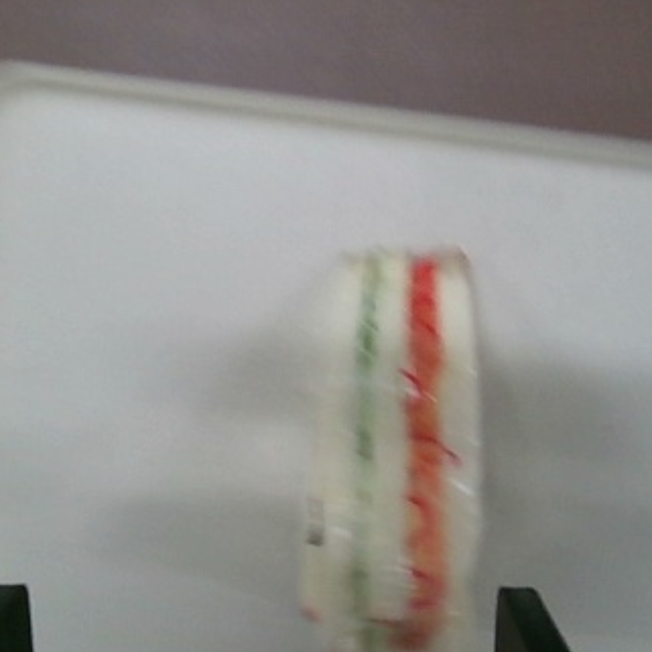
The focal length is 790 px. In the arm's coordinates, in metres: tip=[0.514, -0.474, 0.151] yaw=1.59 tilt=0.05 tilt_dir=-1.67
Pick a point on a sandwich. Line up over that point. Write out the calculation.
Sandwich: pixel (395, 460)
Where the gripper would land: (315, 420)
Offset right in the image ≈ 0.030 m
Offset up in the image ≈ -0.009 m
Image right, in the arm's axes = (cos(yaw), sin(yaw)) = (cos(1.59), sin(1.59)) = (-0.019, 1.000)
Image up, in the arm's axes = (-sin(yaw), cos(yaw)) = (-1.000, -0.019)
Move = offset right * image right + offset up * image up = 0.030 * (-0.019, 1.000) + (-0.009) * (-1.000, -0.019) = (0.008, 0.030) m
New position = tip + move = (0.514, -0.474) + (0.008, 0.030) = (0.522, -0.444) m
Length of the move = sqrt(0.008^2 + 0.030^2) = 0.031 m
Already lined up (within 0.02 m)? 0.031 >= 0.02, so no
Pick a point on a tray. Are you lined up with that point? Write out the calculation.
Tray: pixel (122, 358)
Where the gripper would land: (315, 420)
Offset right in the image ≈ -0.077 m
Offset up in the image ≈ 0.024 m
Image right, in the arm's axes = (cos(yaw), sin(yaw)) = (cos(1.59), sin(1.59)) = (-0.019, 1.000)
Image up, in the arm's axes = (-sin(yaw), cos(yaw)) = (-1.000, -0.019)
Move = offset right * image right + offset up * image up = -0.077 * (-0.019, 1.000) + 0.024 * (-1.000, -0.019) = (-0.023, -0.077) m
New position = tip + move = (0.514, -0.474) + (-0.023, -0.077) = (0.491, -0.551) m
Length of the move = sqrt((-0.023)^2 + (-0.077)^2) = 0.080 m
Lined up (within 0.02 m)? 0.080 >= 0.02, so no
